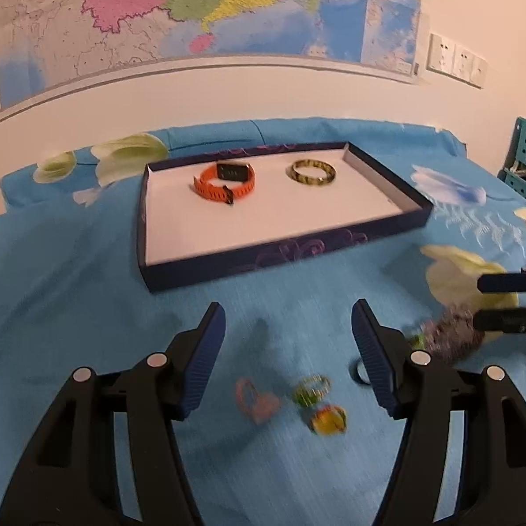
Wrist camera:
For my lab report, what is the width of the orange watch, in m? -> 0.070 meters
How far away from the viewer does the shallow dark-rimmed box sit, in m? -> 0.244 meters
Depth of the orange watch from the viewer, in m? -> 0.325 meters
